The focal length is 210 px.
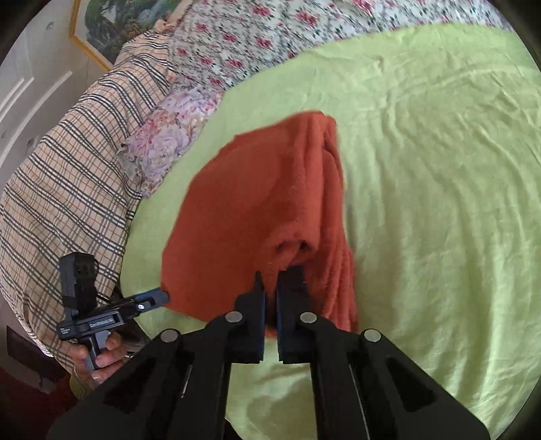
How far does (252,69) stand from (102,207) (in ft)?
2.068

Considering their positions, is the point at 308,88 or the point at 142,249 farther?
the point at 142,249

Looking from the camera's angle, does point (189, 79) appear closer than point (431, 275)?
No

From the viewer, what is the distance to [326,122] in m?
0.227

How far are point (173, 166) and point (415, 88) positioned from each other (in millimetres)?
710

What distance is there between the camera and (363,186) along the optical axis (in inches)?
7.37

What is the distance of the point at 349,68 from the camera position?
295 millimetres

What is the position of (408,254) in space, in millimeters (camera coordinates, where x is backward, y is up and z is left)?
(-122, -20, -98)

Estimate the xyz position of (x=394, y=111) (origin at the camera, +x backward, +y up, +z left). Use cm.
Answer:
(-21.4, 15.4, -16.9)

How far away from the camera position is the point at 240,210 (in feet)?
0.656

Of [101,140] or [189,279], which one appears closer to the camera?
[189,279]

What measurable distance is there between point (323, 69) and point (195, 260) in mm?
435

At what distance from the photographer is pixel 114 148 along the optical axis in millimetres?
542

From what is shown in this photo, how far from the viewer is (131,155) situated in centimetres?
59.6

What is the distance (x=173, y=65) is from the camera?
0.553m

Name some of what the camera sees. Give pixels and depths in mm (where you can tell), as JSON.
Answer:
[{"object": "flowered pillow", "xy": [166, 146], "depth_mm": 620}, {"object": "checked blanket", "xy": [61, 176]}]

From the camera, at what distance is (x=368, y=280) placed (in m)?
0.136

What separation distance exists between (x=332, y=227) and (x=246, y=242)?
74 mm
